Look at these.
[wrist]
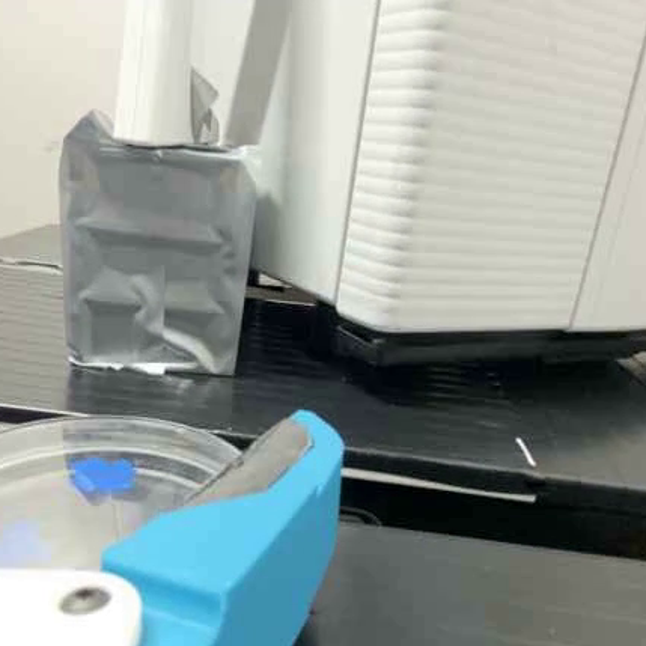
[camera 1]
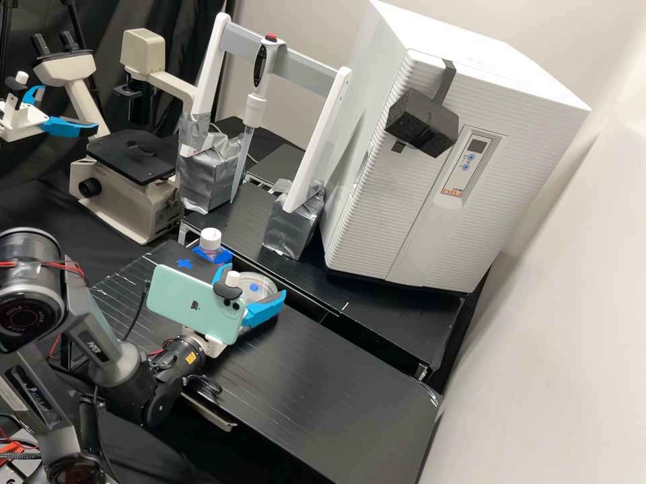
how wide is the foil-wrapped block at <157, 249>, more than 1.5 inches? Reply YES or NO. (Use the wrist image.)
YES
